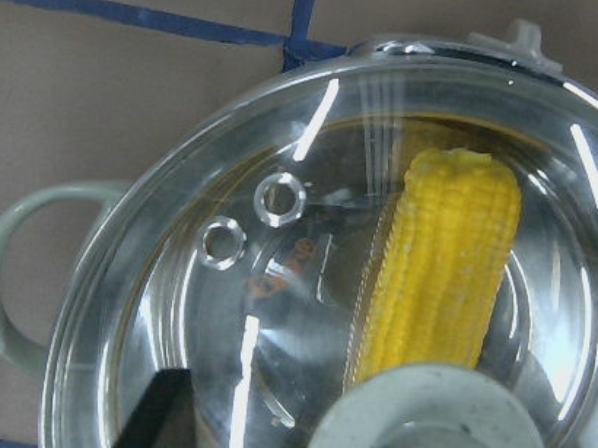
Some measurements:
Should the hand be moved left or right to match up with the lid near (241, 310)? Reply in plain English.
Left!

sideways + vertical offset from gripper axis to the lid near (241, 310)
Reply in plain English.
It's 59 millimetres left and 34 millimetres down in the gripper's frame.

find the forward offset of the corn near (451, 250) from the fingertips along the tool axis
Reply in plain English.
Approximately 103 millimetres.

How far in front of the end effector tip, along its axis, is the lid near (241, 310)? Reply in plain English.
Roughly 137 millimetres ahead of the tips.

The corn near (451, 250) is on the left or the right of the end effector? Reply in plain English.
Right for the corn near (451, 250).

